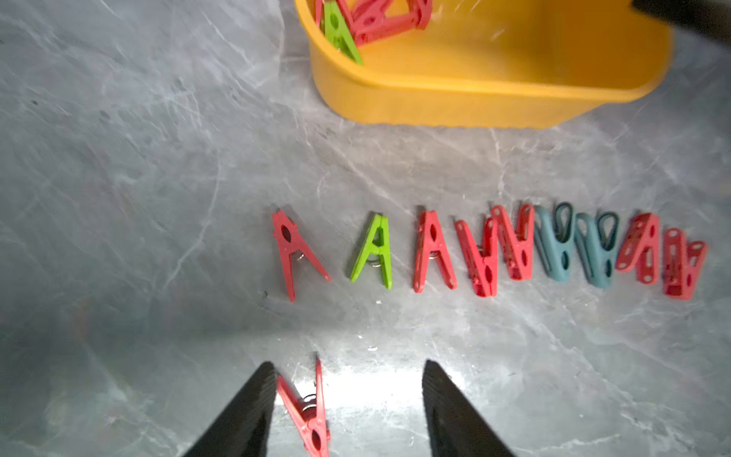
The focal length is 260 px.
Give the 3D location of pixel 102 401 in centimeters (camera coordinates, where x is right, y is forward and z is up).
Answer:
(-14.9, 15.1, -9.6)

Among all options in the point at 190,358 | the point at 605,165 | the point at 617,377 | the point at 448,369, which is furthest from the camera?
the point at 605,165

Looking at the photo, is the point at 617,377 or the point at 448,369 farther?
the point at 617,377

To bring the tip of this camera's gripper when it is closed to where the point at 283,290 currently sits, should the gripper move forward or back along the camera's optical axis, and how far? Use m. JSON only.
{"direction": "forward", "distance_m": 0.079}

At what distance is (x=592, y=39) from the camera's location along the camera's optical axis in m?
0.204

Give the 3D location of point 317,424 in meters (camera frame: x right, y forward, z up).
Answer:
(-0.022, 0.159, -0.114)

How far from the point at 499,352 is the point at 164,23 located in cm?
33.3

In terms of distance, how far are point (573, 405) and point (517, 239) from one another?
128 mm

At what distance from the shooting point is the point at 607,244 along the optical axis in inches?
8.38

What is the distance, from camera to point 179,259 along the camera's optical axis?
0.166m

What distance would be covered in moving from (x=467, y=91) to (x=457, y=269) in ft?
0.378

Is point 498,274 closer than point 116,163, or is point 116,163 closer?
point 116,163

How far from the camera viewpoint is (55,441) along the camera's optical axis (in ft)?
0.478

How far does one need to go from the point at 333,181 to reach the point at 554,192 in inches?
7.48

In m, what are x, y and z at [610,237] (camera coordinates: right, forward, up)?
(0.213, 0.212, -0.007)

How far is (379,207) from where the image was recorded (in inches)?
7.54

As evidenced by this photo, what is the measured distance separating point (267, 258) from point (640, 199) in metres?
0.329

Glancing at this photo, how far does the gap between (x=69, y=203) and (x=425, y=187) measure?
0.238 metres

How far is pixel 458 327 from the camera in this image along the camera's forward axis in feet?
0.627

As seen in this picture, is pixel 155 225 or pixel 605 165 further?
pixel 605 165

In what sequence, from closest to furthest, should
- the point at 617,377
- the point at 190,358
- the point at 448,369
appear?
the point at 190,358, the point at 448,369, the point at 617,377

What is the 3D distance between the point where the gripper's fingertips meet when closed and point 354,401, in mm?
98

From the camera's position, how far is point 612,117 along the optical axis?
0.239 m

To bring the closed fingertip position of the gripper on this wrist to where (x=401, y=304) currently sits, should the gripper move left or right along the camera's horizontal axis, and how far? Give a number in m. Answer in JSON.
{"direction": "right", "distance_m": 0.034}

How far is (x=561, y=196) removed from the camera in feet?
0.721

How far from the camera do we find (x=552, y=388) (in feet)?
0.648

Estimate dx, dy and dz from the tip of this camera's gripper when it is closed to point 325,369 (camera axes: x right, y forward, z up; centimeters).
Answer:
(-1.9, 7.8, -3.8)
